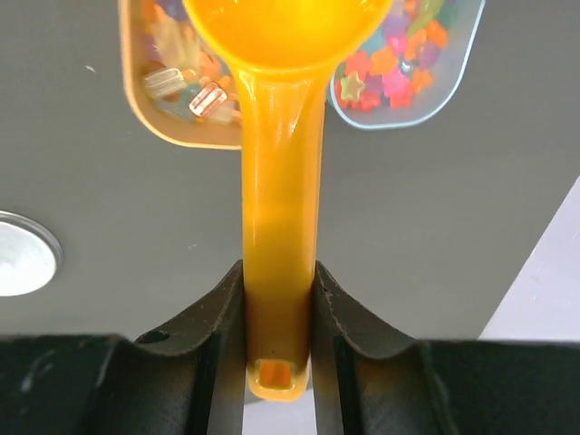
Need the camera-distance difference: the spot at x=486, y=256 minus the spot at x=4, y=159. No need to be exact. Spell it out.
Two hundred twenty-nine millimetres.
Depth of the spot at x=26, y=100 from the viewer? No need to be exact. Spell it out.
Two hundred thirty millimetres.
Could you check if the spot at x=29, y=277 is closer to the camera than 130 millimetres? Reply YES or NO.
NO.
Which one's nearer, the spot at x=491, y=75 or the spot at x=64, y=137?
The spot at x=64, y=137.
